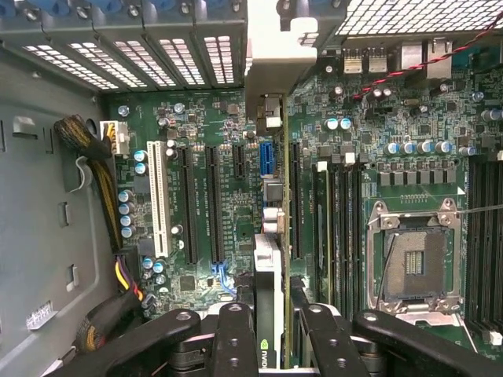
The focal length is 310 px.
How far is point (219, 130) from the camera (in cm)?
23.4
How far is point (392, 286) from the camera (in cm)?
24.6
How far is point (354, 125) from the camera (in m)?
0.24
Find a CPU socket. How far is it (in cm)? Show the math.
Position in the image: (420, 243)
Edges: (413, 211), (413, 311)
Size in the image = 311 - 211 = 100 px
Real size: about 8.1 cm
Distance = focal length * real size / size in the image = 310 * 8.1 / 100 = 25.1 cm
